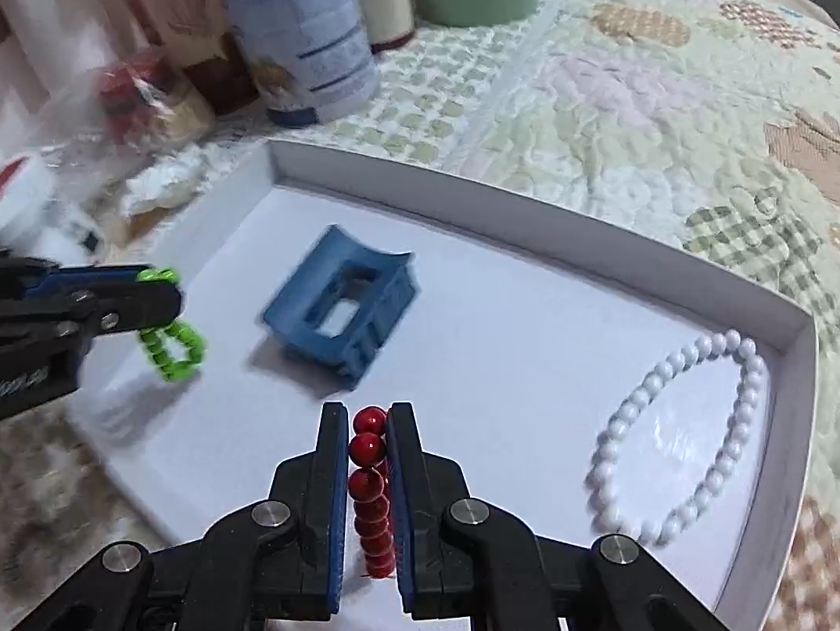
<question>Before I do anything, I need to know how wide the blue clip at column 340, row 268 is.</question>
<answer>5.3 cm.</answer>
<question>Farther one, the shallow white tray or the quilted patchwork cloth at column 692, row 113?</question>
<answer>The quilted patchwork cloth.</answer>
